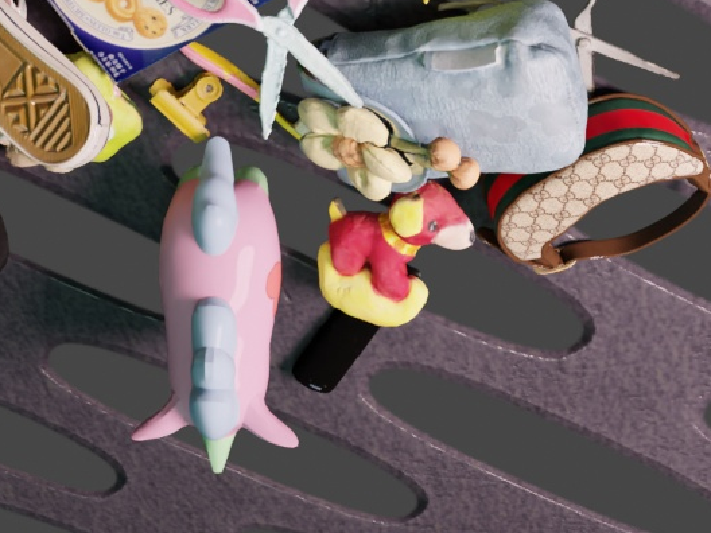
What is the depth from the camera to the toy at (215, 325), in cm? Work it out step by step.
Edges: (257, 169), (215, 474)
True size parallel to the image plane ≈ 22.8 cm
Size in the image = √((257 - 215)² + (474 - 169)²) = 308 px
Focal length ≈ 1240 px
Distance from the camera = focal length · true size / size in the image = 1240 · 22.8 / 308 = 91.8 cm
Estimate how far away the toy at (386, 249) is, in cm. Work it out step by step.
Edges: (321, 244), (471, 244)
True size parallel to the image plane ≈ 11.5 cm
Size in the image = 471 - 321 = 150 px
Distance from the camera = focal length · true size / size in the image = 1240 · 11.5 / 150 = 95.1 cm
